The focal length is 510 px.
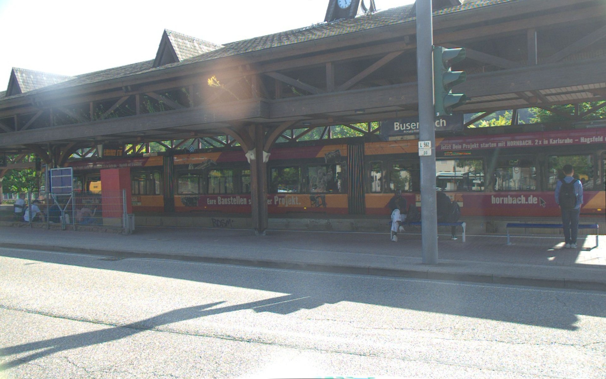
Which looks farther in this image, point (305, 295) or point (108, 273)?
point (108, 273)

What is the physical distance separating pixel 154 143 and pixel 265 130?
5154mm

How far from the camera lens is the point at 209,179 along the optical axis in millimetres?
26179

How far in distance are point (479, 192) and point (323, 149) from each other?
6.94 metres

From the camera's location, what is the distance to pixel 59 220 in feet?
58.2

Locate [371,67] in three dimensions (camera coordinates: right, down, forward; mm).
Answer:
(1624, -2879, 12907)

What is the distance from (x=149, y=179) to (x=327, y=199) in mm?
11089

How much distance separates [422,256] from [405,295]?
10.6 feet

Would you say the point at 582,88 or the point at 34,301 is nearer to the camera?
the point at 34,301

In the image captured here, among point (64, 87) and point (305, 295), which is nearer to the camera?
point (305, 295)

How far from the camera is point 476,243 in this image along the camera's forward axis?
11902 mm

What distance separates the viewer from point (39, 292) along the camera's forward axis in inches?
302

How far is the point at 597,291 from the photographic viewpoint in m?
7.25

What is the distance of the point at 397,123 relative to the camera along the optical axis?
12466 millimetres

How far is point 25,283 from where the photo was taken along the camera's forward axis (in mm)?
8392

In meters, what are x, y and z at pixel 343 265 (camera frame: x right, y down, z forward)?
(0.62, 1.33, 9.02)

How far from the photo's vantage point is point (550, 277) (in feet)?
25.3

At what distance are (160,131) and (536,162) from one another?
1302 centimetres

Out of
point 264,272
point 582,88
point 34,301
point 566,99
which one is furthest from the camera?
point 566,99

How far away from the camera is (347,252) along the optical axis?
10.9 meters

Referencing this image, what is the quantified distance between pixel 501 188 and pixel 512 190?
394mm

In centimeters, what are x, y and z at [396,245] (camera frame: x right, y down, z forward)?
(209, 132, 1203)

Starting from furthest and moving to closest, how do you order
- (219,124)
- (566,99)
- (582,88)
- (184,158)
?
(184,158), (219,124), (566,99), (582,88)
